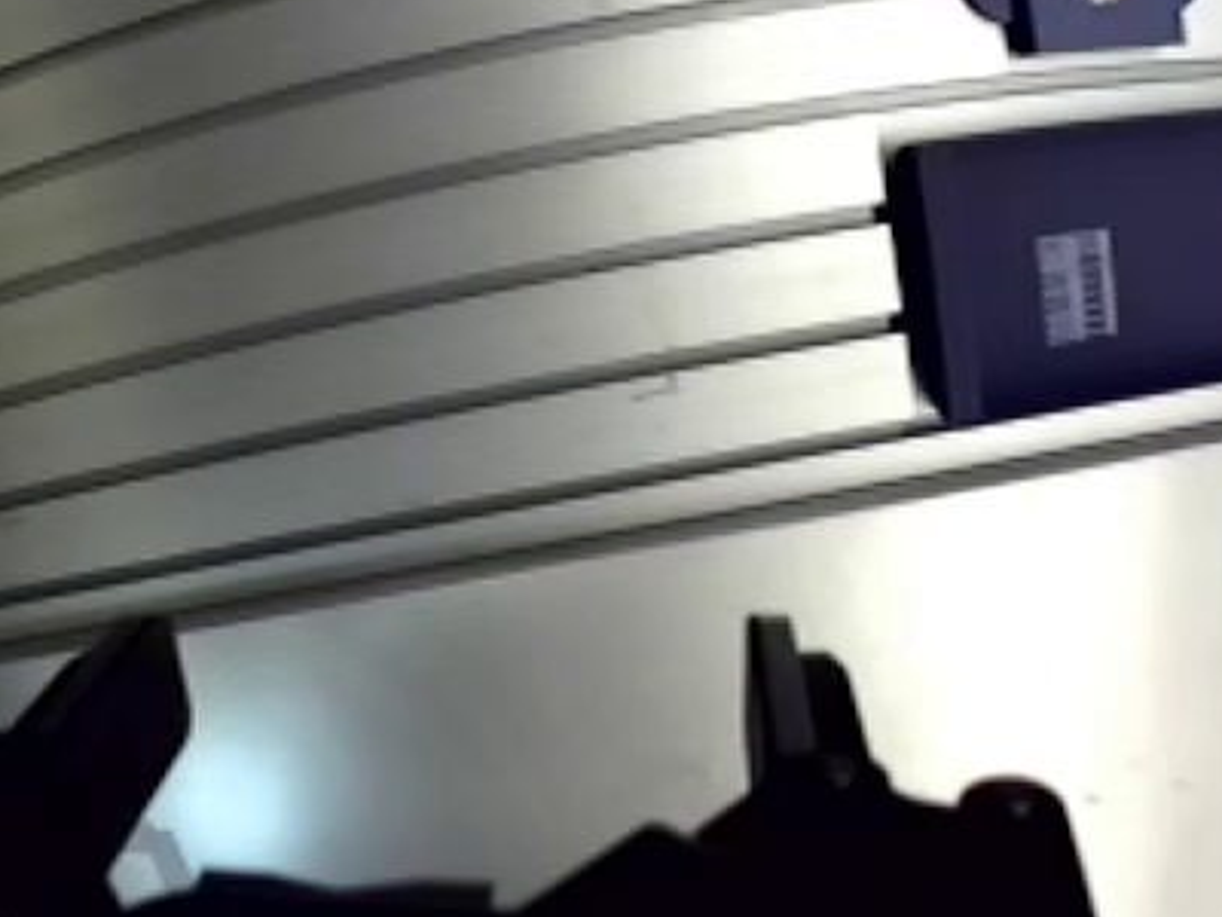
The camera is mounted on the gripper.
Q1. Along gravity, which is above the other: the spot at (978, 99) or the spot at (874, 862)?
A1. the spot at (874, 862)

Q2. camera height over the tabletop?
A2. 50.8 centimetres

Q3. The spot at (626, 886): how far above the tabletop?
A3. 42.3 centimetres

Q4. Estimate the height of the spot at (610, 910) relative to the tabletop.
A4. 42.6 centimetres

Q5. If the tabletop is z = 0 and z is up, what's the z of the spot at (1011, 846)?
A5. 41.4 centimetres

